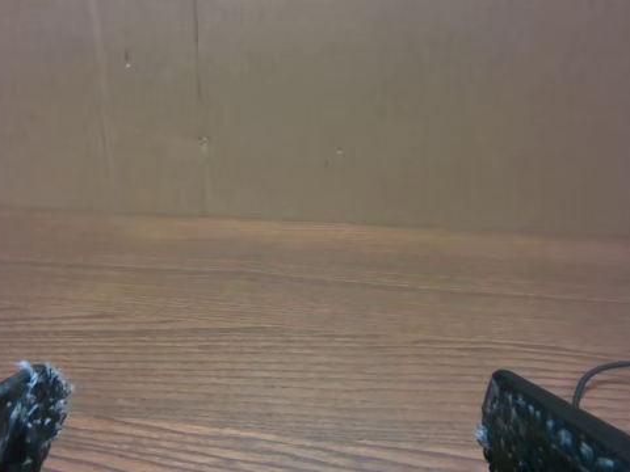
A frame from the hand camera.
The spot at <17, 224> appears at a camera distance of 58 centimetres.
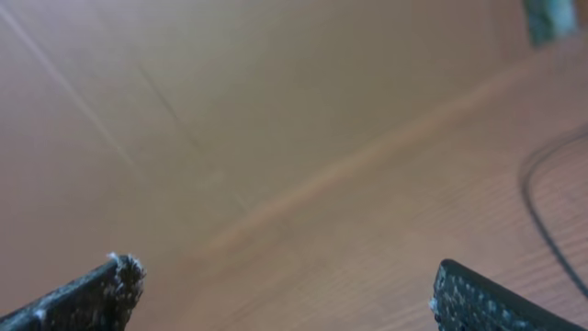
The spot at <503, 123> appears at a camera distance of 43 centimetres.
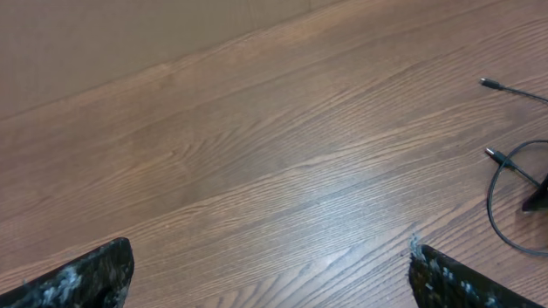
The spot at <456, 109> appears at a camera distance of 52 centimetres.
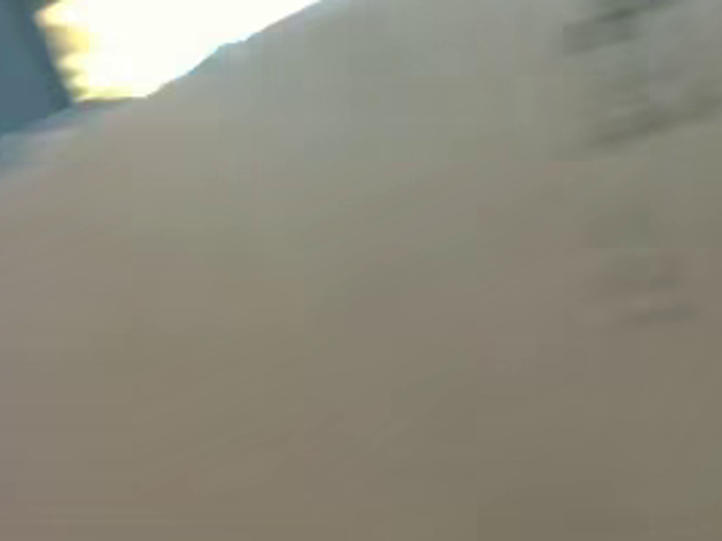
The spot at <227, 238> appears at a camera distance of 57 centimetres.
